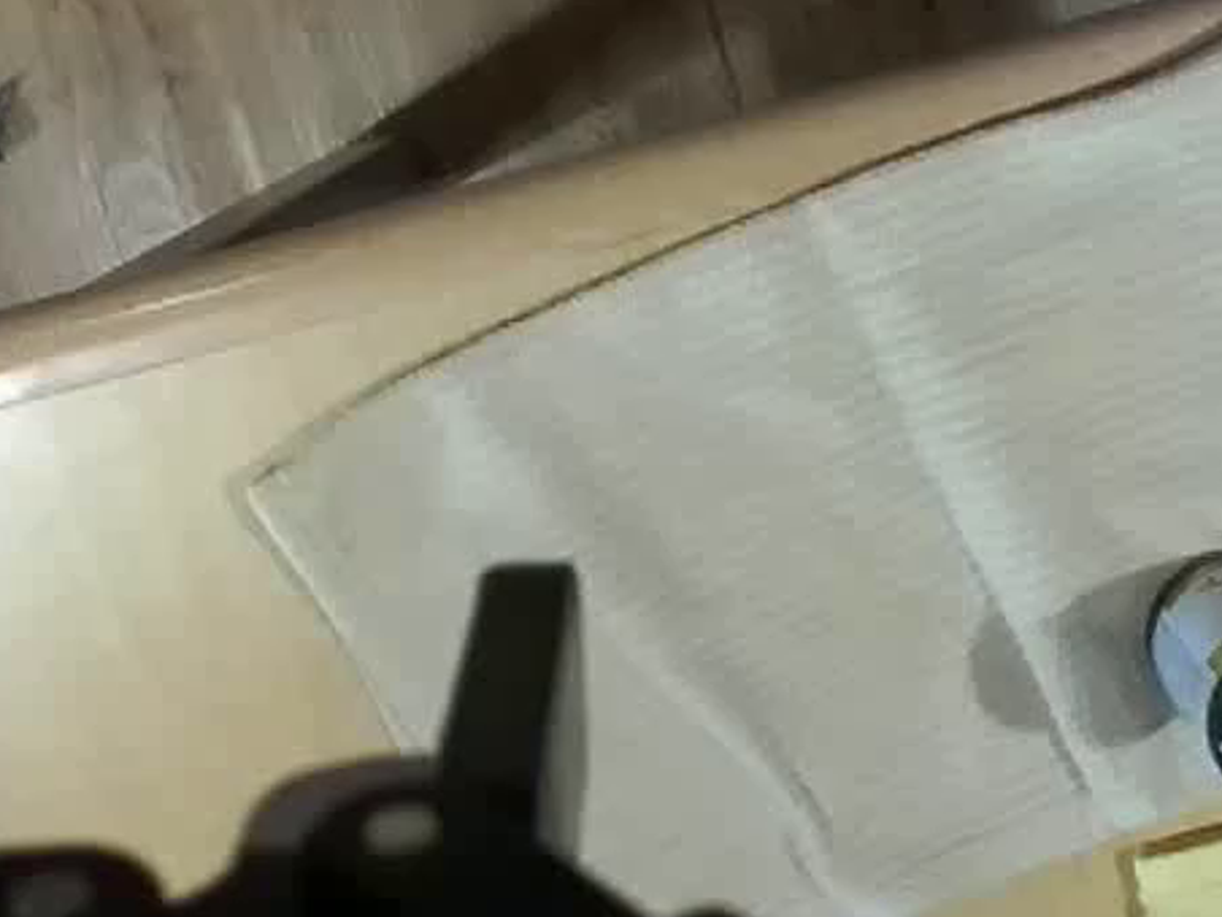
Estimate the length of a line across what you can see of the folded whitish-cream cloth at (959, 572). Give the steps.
Actual size: about 21.9 cm
Edges: (819, 189), (1064, 859)
Size in pixels = sqrt((1064 - 819)^2 + (859 - 189)^2) = 713 px
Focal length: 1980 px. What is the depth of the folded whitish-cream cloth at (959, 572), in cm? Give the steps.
Depth = focal length * actual size / size in pixels = 1980 * 21.9 / 713 = 60.8 cm
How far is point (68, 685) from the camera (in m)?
0.59
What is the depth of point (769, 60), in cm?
135.5
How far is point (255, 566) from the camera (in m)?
0.58
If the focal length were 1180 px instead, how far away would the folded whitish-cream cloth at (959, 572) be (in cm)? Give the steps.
Depth = focal length * actual size / size in pixels = 1180 * 21.9 / 713 = 36.2 cm
